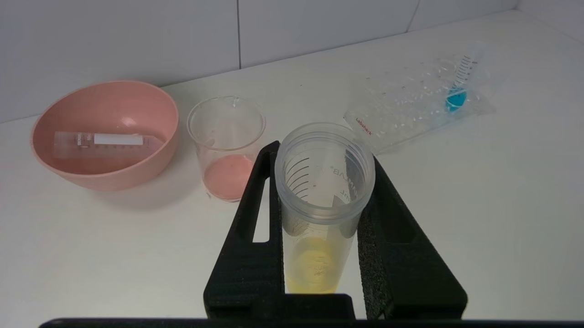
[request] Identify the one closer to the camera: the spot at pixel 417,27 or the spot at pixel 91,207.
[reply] the spot at pixel 91,207
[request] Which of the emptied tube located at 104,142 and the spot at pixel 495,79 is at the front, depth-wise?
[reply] the emptied tube located at 104,142
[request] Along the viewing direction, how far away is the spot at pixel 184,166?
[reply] roughly 39.6 cm
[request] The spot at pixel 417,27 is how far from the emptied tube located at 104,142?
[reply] roughly 66.8 cm
